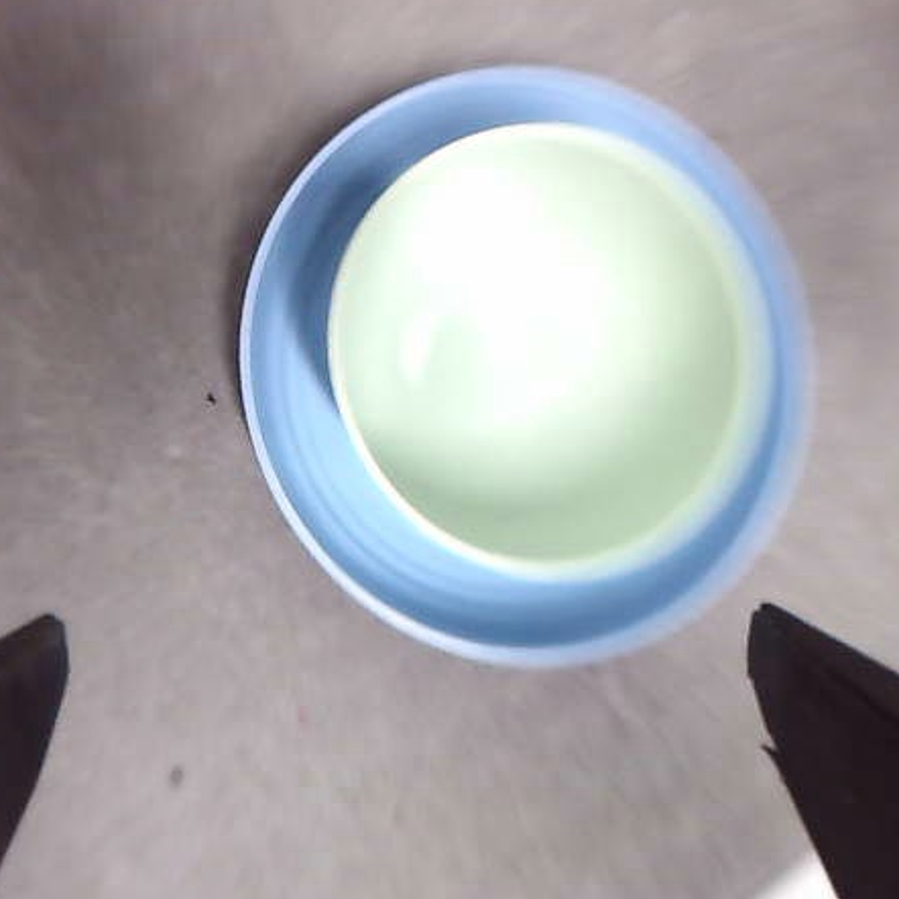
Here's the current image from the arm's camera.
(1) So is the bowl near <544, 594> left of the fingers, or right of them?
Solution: right
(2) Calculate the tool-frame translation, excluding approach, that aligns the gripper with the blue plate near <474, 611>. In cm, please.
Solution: Shift 2.0 cm to the right and 10.1 cm down.
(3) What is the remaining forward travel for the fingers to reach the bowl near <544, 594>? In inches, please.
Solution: It's 6.8 in.
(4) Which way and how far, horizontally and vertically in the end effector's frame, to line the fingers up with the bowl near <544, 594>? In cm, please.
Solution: Aligning the claw with the bowl near <544, 594> in the end effector's frame takes 4.5 cm to the right and 10.0 cm down.
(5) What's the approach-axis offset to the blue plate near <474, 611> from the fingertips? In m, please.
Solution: 0.164 m from the fingertips.
